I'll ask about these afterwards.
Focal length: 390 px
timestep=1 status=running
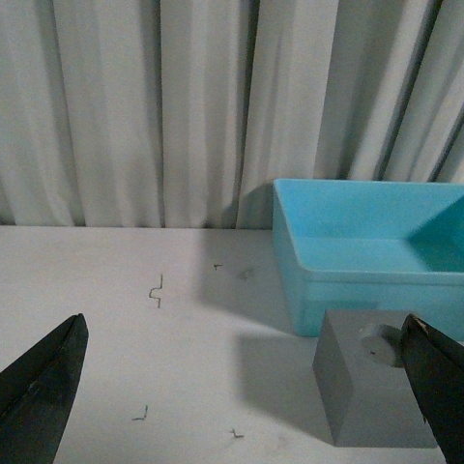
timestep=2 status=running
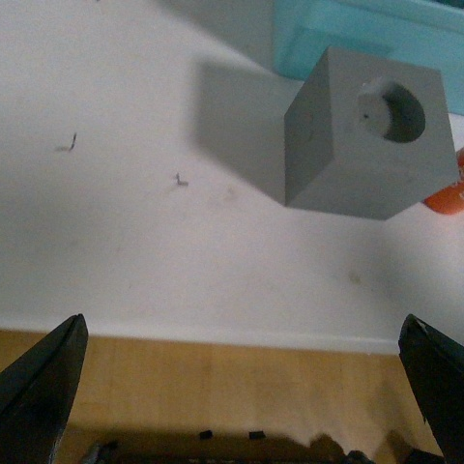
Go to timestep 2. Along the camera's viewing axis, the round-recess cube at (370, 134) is 24.9 centimetres out.
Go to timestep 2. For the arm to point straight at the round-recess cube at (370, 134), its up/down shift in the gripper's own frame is 0.3 centimetres up.
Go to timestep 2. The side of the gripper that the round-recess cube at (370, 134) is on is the right.
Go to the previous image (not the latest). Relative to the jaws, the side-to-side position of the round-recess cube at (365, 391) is 11.8 centimetres right.
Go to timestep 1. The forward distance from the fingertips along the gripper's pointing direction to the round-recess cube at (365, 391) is 11.8 centimetres.
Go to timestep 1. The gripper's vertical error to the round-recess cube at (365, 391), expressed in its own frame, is 18.1 centimetres down.
